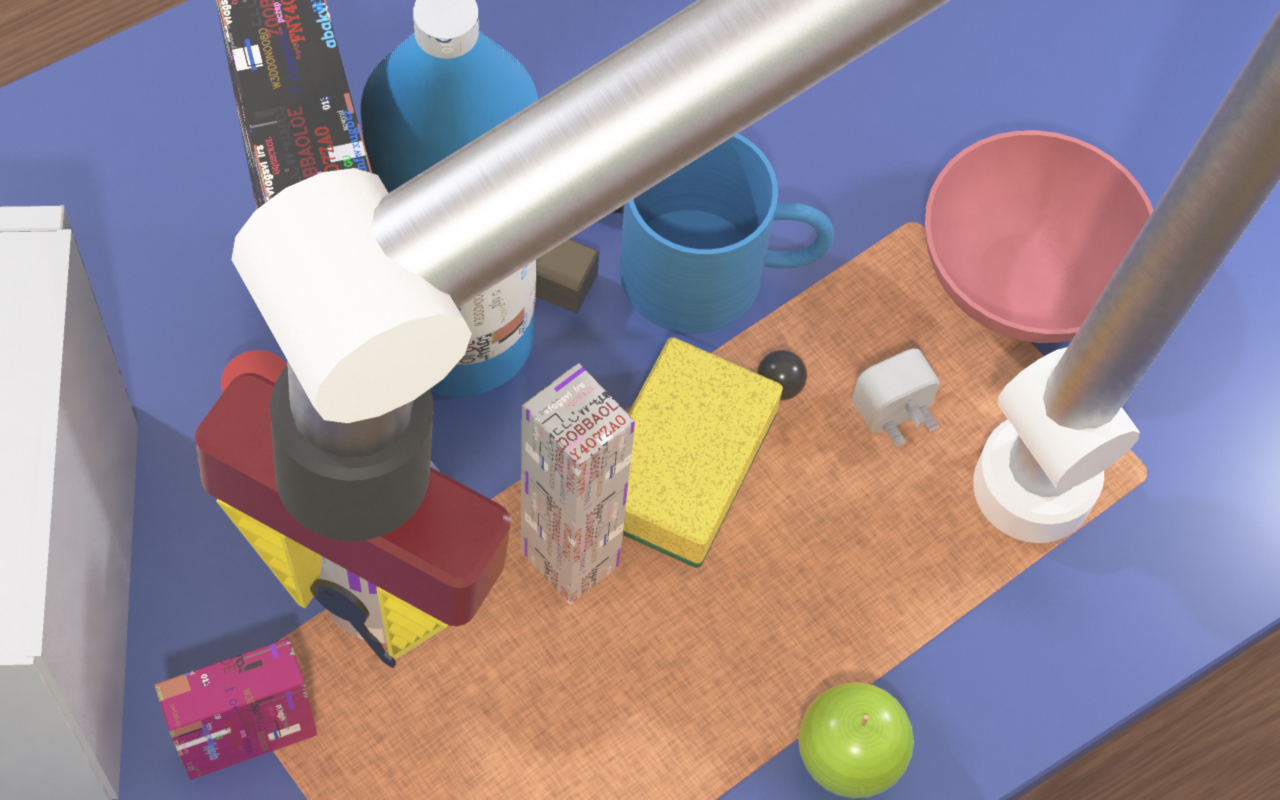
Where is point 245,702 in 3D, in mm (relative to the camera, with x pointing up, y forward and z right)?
(-151, 1127, -197)

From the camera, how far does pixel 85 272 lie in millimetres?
1127

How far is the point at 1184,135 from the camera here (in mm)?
1410

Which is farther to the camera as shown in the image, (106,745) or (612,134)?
(106,745)

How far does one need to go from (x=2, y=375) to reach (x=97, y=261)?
11.31 inches

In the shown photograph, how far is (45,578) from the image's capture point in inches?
39.74

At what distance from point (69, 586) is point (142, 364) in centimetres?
26.2

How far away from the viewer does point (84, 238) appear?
1.338 m

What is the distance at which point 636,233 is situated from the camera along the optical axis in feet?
4.155

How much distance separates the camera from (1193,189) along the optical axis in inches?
39.84

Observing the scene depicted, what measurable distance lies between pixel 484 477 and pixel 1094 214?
400mm

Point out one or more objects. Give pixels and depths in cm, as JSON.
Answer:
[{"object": "block", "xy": [566, 275], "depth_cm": 130.9}]

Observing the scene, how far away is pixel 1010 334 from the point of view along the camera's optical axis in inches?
50.85

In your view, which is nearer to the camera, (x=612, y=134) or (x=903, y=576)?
(x=612, y=134)

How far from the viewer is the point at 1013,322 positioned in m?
1.336

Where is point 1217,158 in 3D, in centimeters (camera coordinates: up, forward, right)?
(10.6, 99.0, 25.3)

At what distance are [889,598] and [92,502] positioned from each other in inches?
17.22

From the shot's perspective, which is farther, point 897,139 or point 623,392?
point 897,139
